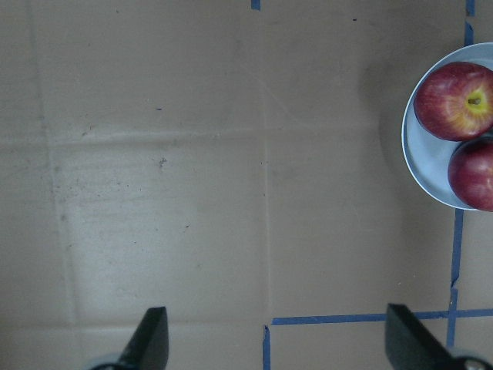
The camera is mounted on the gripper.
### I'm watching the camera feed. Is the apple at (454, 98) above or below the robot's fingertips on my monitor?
above

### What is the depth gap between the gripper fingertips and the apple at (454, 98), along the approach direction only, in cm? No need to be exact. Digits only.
19

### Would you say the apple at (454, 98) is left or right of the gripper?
right

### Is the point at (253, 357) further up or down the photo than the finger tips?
down

